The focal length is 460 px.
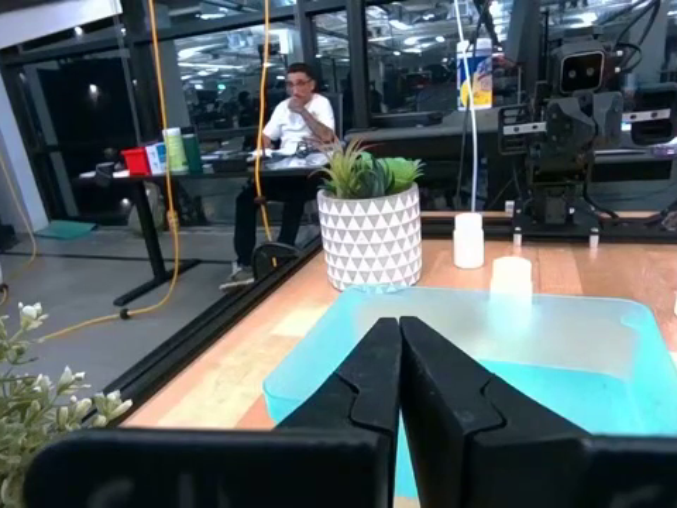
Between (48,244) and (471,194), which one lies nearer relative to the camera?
(471,194)

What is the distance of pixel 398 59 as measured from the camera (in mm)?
3197

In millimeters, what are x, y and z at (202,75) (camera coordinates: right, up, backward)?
(-1064, 1396, -3585)

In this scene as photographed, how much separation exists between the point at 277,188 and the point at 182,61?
198.8cm

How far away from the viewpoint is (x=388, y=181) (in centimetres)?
54.6

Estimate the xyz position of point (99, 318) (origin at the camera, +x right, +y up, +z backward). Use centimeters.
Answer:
(-132.6, -35.6, -253.0)

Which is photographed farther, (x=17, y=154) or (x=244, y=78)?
(x=17, y=154)

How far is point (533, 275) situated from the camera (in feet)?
1.922

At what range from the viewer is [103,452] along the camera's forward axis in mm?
35

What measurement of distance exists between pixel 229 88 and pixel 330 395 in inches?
150.72

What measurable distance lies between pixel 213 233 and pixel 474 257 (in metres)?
3.433

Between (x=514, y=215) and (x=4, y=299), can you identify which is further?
(x=4, y=299)

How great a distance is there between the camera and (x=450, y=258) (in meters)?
0.670

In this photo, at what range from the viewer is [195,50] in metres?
3.539

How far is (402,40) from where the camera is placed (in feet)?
10.371

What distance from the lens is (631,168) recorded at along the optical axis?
962mm

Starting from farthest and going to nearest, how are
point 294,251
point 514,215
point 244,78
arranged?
point 244,78 > point 514,215 > point 294,251

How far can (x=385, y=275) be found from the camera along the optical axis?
22.24 inches

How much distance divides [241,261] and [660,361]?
2.759m

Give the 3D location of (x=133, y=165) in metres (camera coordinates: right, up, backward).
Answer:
(-1.059, 0.455, -2.363)

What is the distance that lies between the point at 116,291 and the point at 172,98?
168.9 cm

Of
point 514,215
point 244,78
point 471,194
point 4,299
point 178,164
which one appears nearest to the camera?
point 514,215

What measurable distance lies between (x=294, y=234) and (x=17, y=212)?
3.019 meters
